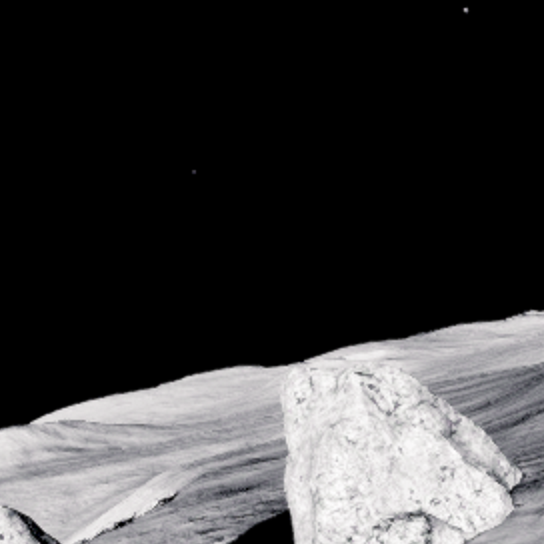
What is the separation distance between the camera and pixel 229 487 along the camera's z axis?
5572 cm

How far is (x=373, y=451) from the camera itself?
1615cm

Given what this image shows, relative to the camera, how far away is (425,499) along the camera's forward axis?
1596cm

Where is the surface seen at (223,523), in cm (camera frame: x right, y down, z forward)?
(-276, 1474, 3560)

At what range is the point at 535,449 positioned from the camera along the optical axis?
24.4 metres

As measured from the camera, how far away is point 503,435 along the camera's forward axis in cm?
3263

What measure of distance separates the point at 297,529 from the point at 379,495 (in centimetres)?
487

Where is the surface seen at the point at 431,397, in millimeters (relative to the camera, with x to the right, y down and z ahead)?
(4794, 3867, 18413)

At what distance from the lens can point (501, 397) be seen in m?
61.4

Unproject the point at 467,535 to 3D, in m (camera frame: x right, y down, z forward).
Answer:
(5.03, 6.84, 15.25)

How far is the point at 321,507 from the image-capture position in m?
16.0

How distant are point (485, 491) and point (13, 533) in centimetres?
1116

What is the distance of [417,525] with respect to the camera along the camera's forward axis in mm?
14603

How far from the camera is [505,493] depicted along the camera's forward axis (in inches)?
625
